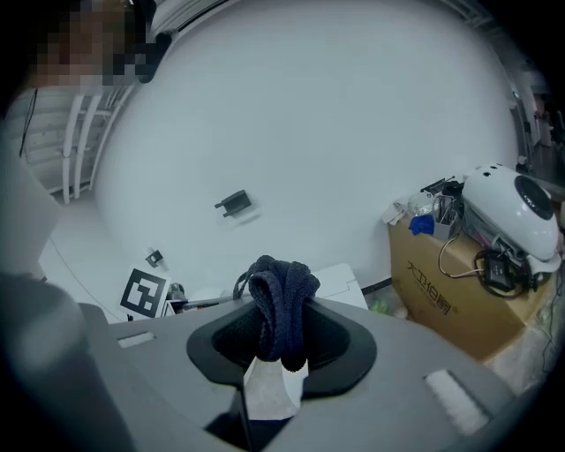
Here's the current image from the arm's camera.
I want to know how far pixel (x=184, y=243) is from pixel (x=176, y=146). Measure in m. 0.735m
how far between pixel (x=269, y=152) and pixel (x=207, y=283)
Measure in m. 1.202m
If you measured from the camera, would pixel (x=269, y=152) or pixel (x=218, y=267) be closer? pixel (x=269, y=152)
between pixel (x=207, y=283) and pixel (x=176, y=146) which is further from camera pixel (x=207, y=283)
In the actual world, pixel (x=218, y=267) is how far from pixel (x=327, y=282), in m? 0.822m
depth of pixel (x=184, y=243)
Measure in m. 0.956m
